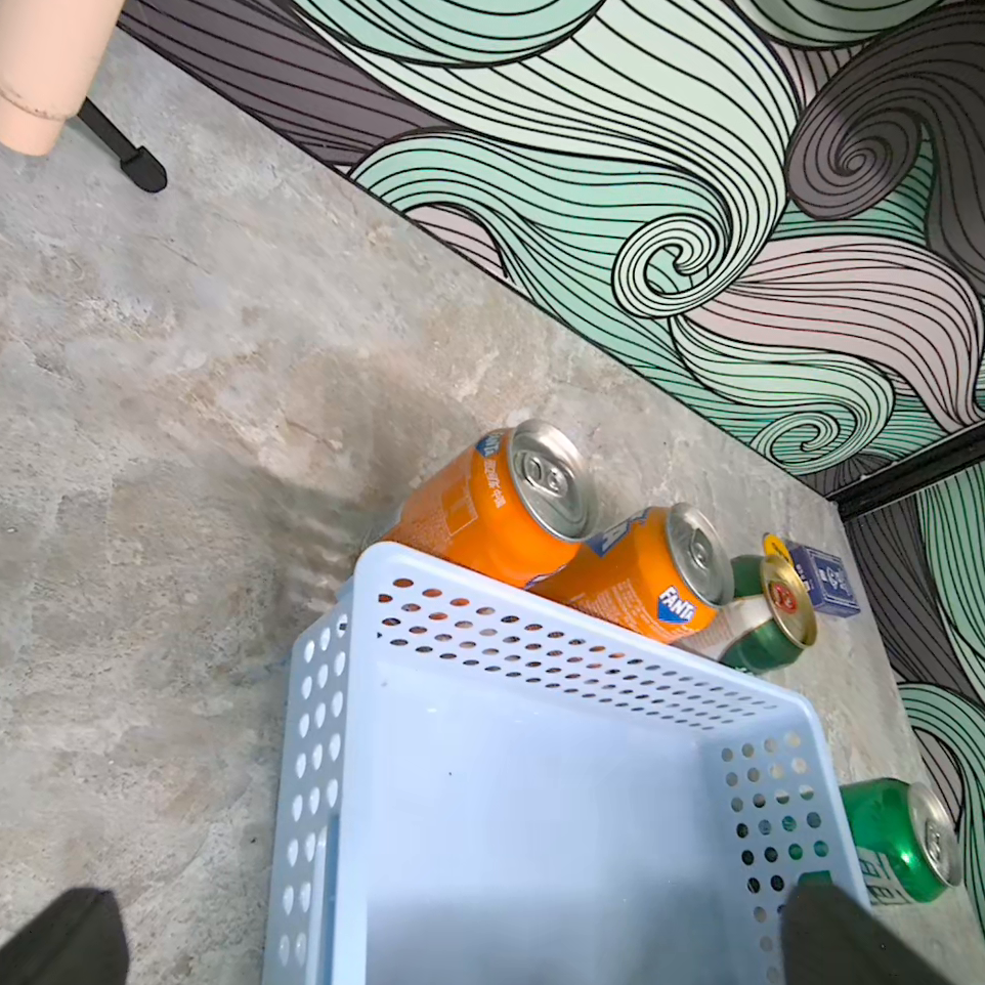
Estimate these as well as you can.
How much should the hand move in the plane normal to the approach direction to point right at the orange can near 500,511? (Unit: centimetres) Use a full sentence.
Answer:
The sideways and vertical offset from the gripper's axis to the orange can near 500,511 is 2.0 cm right and 3.3 cm down.
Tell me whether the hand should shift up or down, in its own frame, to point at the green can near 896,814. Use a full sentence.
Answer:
In the end effector's frame, the vertical direction toward the green can near 896,814 is down.
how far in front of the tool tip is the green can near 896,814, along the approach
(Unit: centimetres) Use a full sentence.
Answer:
Counting only the direction the gripper points, the green can near 896,814 is ahead of the jaw tips by 22.0 cm.
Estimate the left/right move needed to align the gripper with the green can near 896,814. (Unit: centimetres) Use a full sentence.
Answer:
The left-right offset of the green can near 896,814 with respect to the end effector is 25.6 cm right.
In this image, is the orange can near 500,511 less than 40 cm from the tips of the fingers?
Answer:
yes
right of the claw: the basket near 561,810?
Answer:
yes
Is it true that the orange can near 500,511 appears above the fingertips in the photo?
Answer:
Yes.
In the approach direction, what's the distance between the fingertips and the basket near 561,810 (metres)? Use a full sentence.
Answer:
The along-axis distance from the fingertips to the basket near 561,810 works out to 0.207 m.
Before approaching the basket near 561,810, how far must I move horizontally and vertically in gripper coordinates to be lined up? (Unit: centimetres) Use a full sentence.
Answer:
To center the basket near 561,810 on the tool axis, the gripper moves 6.1 cm right and 20.8 cm down.
